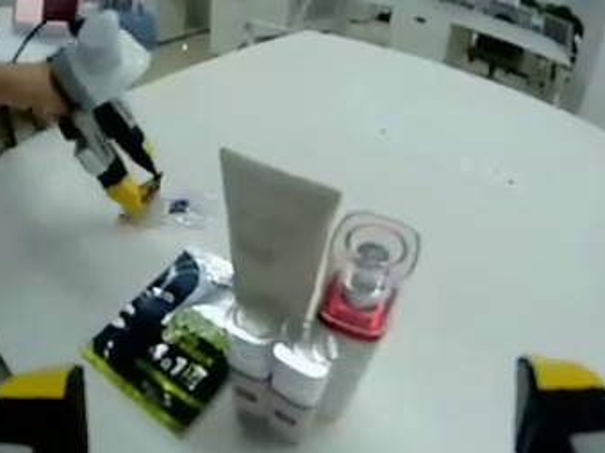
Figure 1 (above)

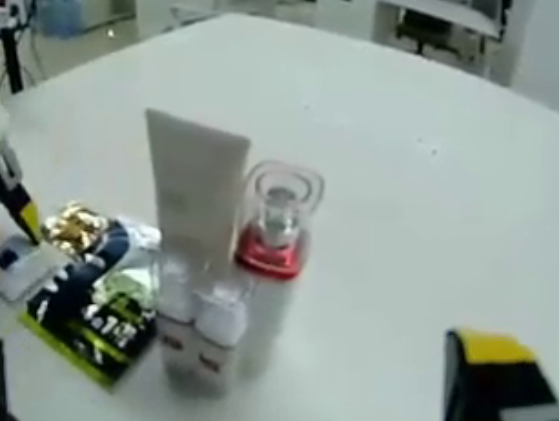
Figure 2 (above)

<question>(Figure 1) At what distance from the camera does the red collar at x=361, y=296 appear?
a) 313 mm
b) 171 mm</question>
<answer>b)</answer>
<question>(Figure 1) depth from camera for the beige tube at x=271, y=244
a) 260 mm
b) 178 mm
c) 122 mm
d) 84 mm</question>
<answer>b)</answer>
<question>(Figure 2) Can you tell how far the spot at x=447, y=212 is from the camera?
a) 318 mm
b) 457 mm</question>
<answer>b)</answer>
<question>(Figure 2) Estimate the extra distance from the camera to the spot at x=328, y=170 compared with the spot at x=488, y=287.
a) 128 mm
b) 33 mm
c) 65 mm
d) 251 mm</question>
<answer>a)</answer>
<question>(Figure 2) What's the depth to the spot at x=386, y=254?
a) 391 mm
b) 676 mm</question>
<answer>a)</answer>
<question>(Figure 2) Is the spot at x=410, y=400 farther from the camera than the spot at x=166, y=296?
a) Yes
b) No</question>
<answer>a)</answer>
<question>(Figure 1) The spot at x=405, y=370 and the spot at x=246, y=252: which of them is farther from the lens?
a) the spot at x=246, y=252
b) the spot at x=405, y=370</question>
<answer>b)</answer>
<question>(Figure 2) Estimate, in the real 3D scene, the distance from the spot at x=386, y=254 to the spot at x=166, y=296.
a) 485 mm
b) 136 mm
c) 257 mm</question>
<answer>c)</answer>
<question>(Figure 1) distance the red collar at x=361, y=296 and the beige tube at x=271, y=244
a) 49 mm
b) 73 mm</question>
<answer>a)</answer>
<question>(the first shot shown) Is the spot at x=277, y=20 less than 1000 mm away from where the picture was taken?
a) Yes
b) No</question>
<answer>b)</answer>
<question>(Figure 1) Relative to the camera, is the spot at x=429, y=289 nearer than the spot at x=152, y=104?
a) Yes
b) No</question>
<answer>a)</answer>
